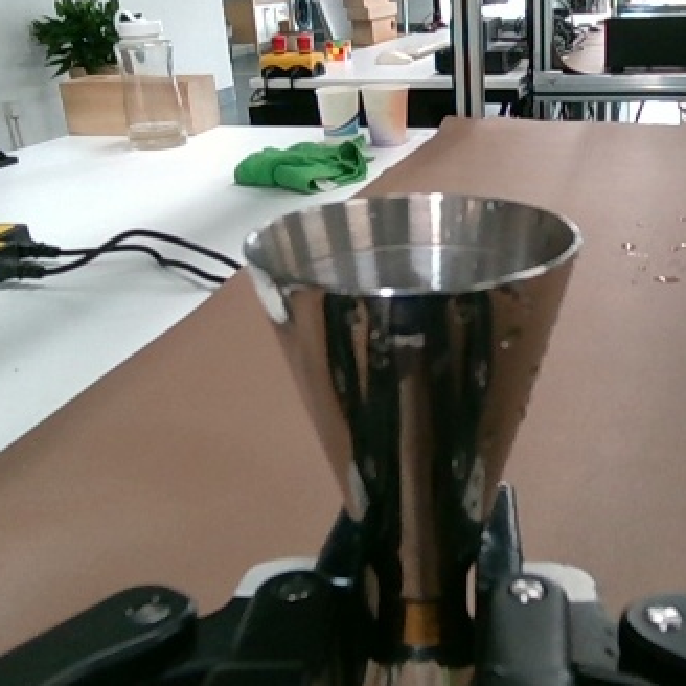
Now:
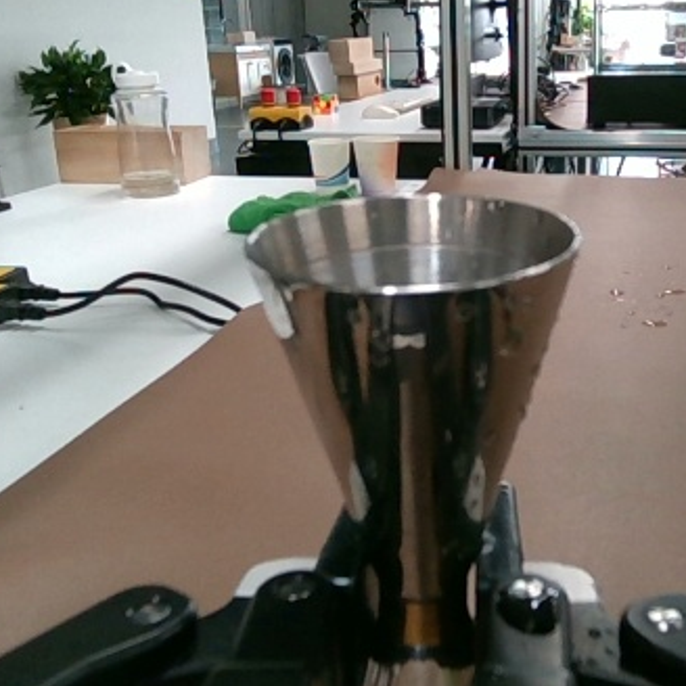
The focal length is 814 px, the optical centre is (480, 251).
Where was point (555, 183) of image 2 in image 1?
[570, 130]
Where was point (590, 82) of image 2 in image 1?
[608, 25]
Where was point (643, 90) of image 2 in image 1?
[663, 33]
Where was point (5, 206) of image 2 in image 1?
[11, 160]
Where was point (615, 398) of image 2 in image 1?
[623, 359]
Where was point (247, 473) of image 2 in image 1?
[239, 440]
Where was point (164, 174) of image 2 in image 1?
[171, 125]
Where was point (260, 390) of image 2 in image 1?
[257, 351]
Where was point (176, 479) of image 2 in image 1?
[166, 446]
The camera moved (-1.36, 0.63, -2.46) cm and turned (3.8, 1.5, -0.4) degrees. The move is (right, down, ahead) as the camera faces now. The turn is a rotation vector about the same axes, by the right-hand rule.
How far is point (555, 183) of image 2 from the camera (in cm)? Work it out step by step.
In image 1: (570, 130)
Lens distortion: small
Without the rotation = (570, 130) rotated by (-3.8, -1.5, 0.4) degrees = (549, 186)
Shift in x = 549 - 555 = -6 px, too small to triangulate
Depth by eye ≈ 128.6 cm
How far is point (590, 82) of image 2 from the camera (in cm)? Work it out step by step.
In image 1: (608, 25)
Lens distortion: small
Without the rotation = (608, 25) rotated by (-3.8, -1.5, 0.4) degrees = (586, 84)
Shift in x = 586 - 590 = -4 px, too small to triangulate
Depth by eye ≈ 192.1 cm
